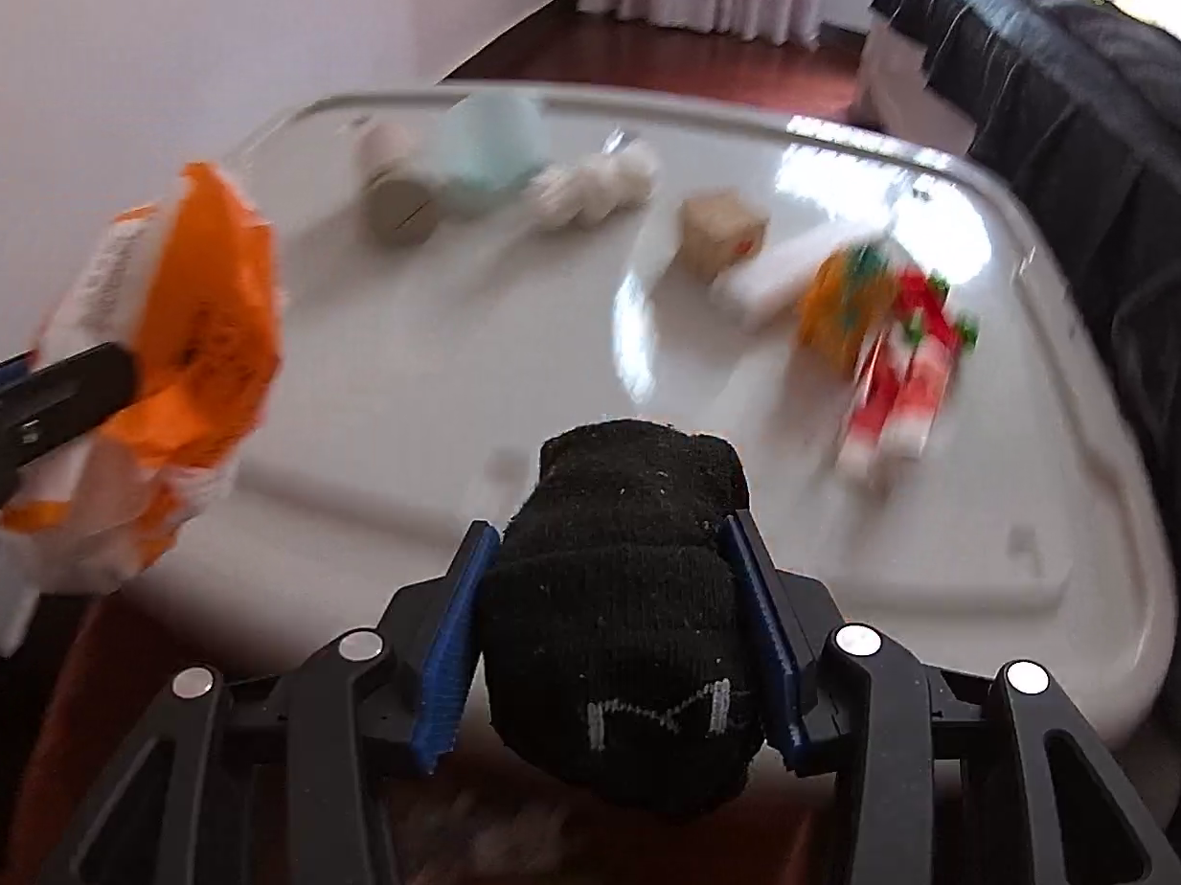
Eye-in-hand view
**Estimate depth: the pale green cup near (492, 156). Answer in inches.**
roughly 13.1 inches

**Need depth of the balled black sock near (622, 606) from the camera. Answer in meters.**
roughly 0.084 meters

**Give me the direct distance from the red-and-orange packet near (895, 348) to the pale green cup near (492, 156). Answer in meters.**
roughly 0.250 meters

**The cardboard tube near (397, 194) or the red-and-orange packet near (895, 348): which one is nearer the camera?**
the red-and-orange packet

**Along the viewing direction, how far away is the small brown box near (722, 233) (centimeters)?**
roughly 28.8 centimeters

